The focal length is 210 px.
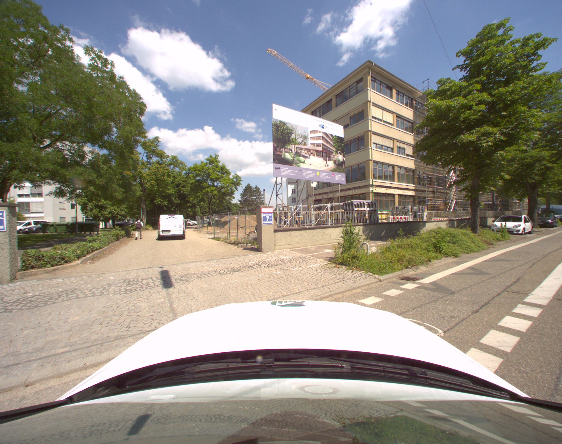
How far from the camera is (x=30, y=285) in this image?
501 centimetres

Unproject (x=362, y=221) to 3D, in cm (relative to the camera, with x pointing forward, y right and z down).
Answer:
(1284, 473, 4)

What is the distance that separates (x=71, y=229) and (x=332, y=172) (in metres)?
29.0

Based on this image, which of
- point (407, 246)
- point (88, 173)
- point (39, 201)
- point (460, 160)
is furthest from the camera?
point (39, 201)

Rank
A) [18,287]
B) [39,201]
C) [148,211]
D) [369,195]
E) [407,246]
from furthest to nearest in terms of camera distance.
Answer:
[39,201] > [148,211] > [369,195] > [407,246] > [18,287]

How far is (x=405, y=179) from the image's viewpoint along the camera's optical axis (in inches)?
1286

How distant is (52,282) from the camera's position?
5.28 m

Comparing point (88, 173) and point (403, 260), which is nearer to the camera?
point (403, 260)

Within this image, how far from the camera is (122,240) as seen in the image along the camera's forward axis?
15411 mm

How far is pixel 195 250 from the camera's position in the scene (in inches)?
393

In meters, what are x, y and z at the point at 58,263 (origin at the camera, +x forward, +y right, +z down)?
(6.29, -6.78, 1.28)

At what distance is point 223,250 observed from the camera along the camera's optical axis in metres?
9.67

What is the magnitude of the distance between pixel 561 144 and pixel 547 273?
787 inches

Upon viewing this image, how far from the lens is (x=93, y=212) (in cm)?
3681

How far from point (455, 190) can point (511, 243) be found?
125 feet

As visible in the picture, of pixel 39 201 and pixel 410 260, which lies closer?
pixel 410 260

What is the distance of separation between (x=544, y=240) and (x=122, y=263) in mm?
20196

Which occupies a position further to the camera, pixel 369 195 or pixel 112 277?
pixel 369 195

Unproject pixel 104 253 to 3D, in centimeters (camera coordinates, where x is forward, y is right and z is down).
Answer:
(958, -824, 145)

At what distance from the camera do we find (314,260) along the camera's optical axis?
738cm

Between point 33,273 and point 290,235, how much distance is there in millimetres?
8278

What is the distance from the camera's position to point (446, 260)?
746 cm

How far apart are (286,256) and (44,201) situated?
202ft
